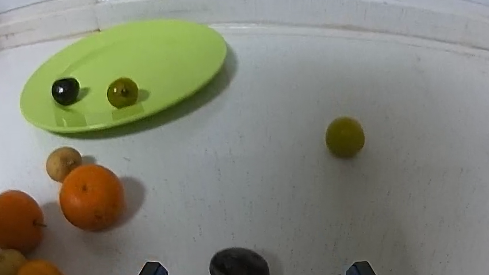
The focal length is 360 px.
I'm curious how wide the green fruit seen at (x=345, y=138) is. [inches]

~1 inch

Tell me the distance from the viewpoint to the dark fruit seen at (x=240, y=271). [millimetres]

~163 millimetres

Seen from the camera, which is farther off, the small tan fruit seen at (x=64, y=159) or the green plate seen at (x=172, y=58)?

the green plate

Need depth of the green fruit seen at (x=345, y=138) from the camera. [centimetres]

~24 centimetres

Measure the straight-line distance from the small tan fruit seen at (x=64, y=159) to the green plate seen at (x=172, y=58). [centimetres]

~17 centimetres

